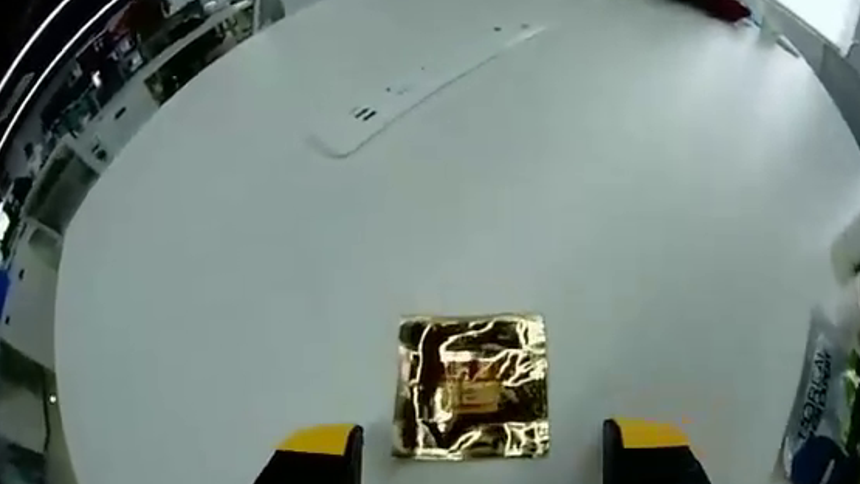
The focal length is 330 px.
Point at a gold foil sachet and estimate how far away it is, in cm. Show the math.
Location: (473, 385)
Edges: (396, 388), (547, 385)
Apparent span = √((547 - 396)² + (388 - 385)²) = 151 px
Real span ≈ 6.4 cm
Distance = focal length × real span / apparent span = 330 × 6.4 / 151 = 14.0 cm
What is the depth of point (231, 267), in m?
0.169
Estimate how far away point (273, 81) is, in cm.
28.8
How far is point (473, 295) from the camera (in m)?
0.151
